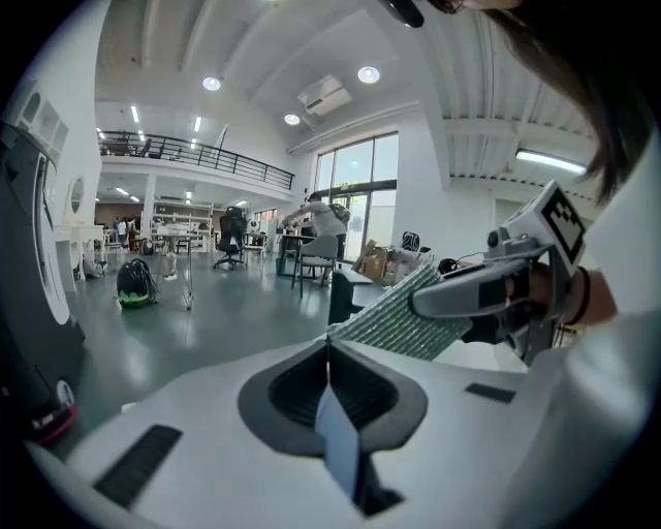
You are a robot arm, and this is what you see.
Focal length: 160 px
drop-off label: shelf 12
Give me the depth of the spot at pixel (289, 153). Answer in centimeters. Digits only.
620
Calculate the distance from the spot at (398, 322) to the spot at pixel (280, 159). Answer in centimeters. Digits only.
782
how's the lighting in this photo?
bright indoors, with dark fisheye corners
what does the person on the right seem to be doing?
handling a textured green item with a gripper
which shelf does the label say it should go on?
shelf 12
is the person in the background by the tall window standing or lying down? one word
standing
